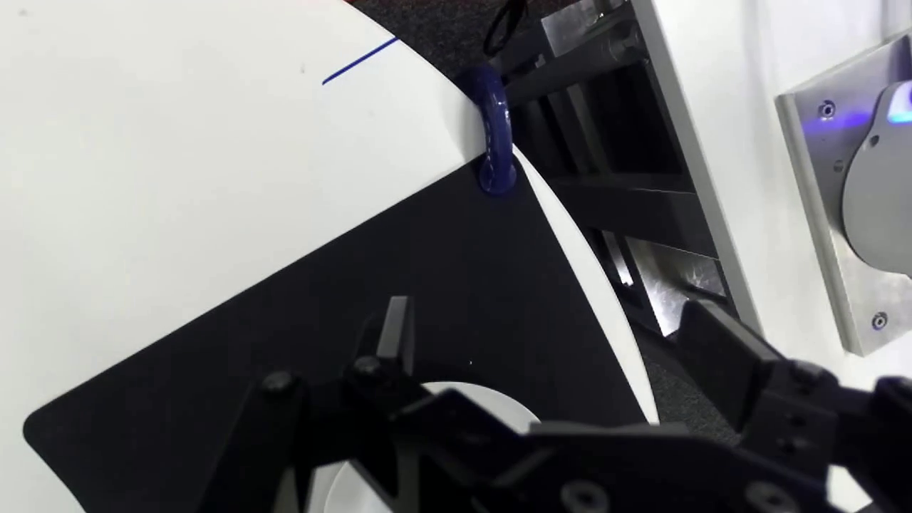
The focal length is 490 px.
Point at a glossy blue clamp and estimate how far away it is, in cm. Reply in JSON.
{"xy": [479, 83], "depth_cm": 36.1}
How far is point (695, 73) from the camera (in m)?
0.391
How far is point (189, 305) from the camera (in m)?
0.370
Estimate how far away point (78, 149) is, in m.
0.340
